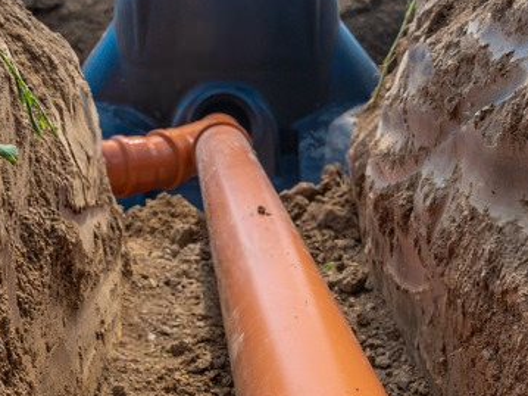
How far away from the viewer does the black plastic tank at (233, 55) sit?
333.3 cm, roughly.
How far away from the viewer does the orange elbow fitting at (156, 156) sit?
272.3 cm, roughly.
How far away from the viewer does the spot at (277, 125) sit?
343.3 cm, roughly.
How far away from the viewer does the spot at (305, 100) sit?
343.5 cm, roughly.
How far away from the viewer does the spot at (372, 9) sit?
438.5 cm, roughly.
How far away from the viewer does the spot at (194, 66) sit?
335.3 cm, roughly.
